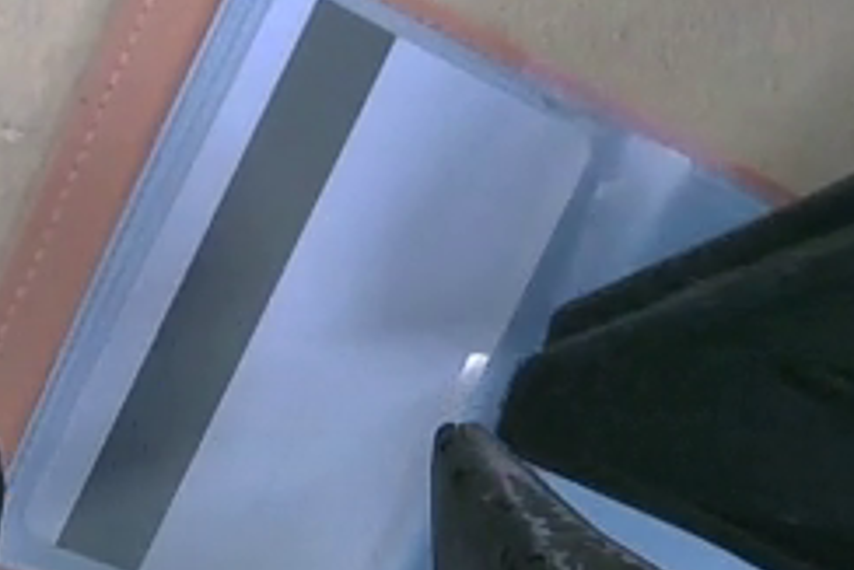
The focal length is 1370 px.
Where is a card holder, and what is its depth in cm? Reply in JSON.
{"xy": [320, 211], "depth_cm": 20.4}
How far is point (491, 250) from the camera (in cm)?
21.2
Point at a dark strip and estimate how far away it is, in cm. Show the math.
Pixel: (334, 64)
Edges: (96, 558), (356, 20)
Span in pixels = sqrt((356 - 96)^2 + (558 - 20)^2) = 598 px
Physical span ≈ 8.9 cm
Depth = focal length * physical span / span in pixels = 1370 * 8.9 / 598 = 20.4 cm
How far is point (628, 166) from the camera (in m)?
0.215
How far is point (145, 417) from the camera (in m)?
0.201
